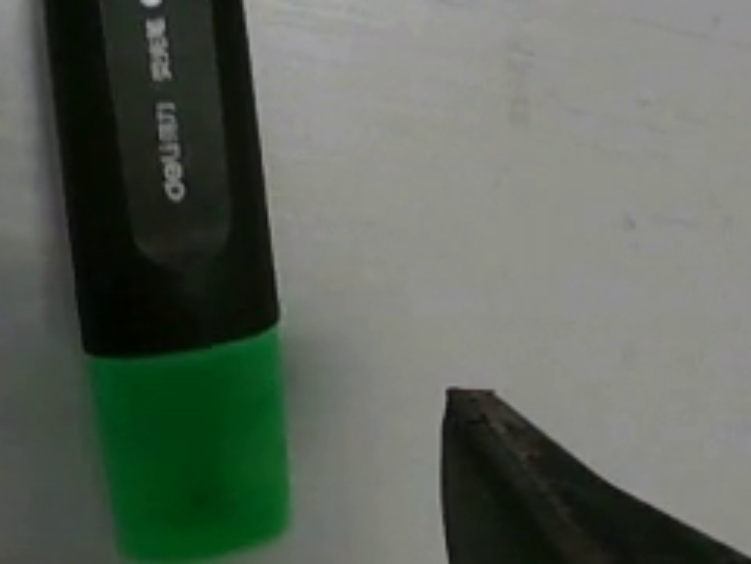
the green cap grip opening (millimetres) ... 25
